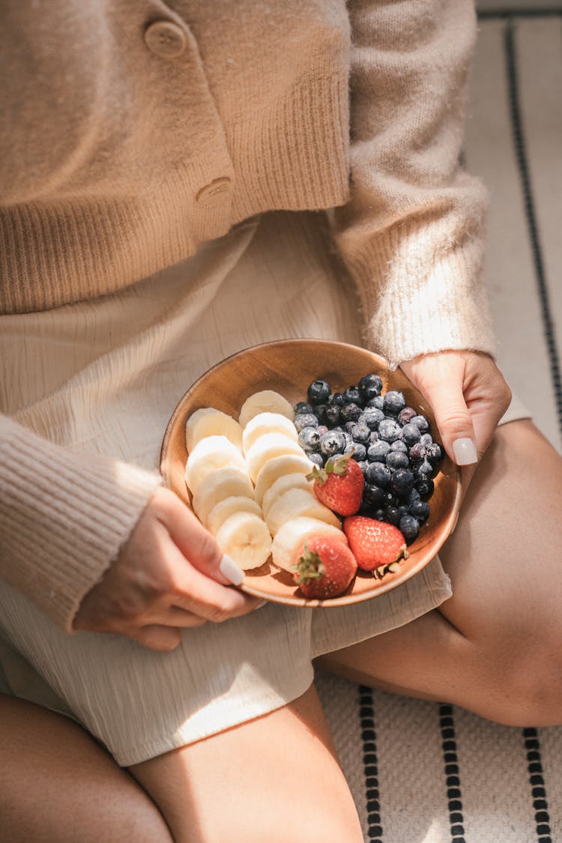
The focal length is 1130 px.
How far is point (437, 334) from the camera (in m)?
0.788
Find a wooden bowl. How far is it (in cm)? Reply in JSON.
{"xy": [294, 385], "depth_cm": 81.5}
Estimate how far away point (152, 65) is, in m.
0.676
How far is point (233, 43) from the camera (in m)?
0.689
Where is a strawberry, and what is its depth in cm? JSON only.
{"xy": [324, 567], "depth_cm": 69.4}
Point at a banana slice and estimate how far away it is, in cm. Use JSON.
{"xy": [298, 539], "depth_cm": 71.0}
